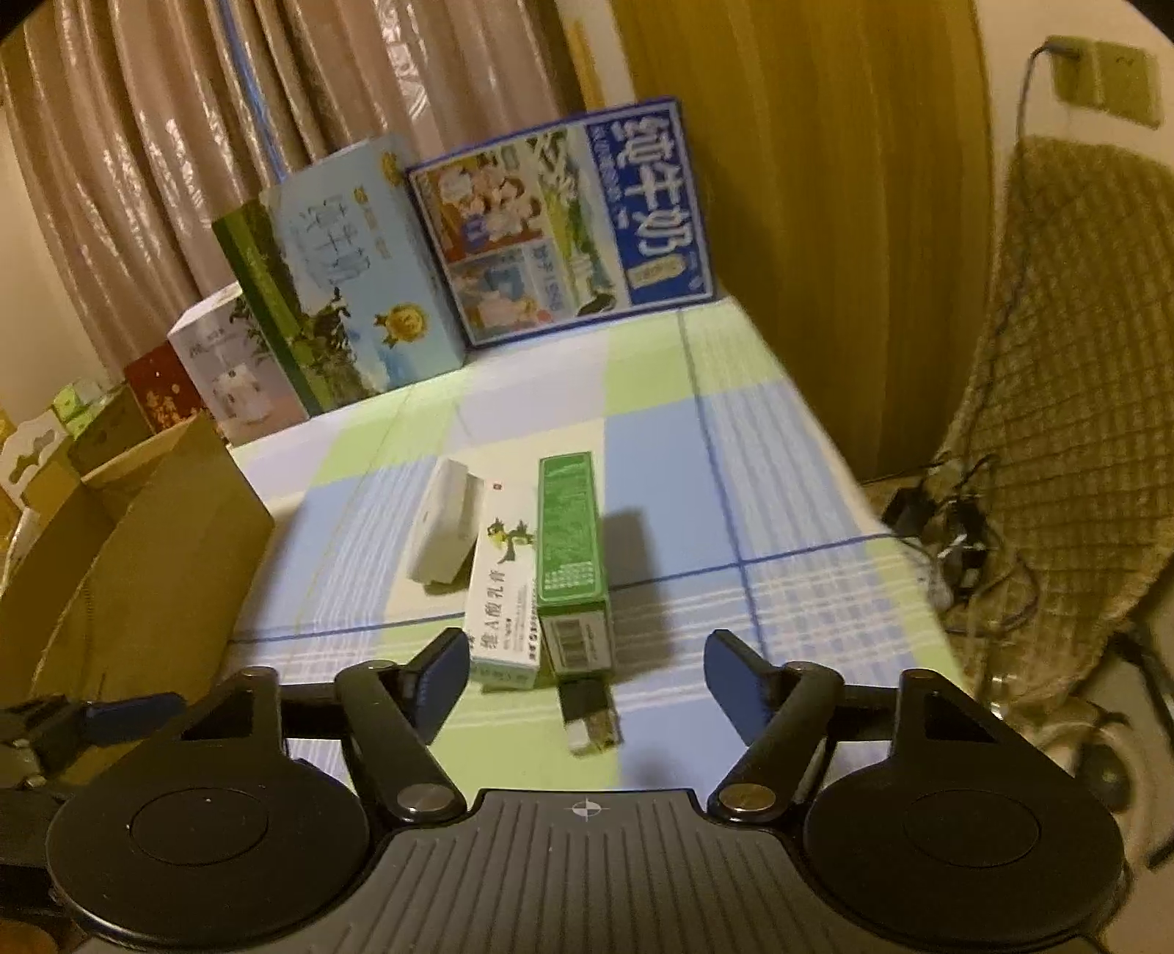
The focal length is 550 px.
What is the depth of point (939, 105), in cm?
45.4
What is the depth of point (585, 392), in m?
0.471
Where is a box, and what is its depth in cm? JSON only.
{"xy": [572, 581], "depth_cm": 23.1}
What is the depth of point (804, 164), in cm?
52.7
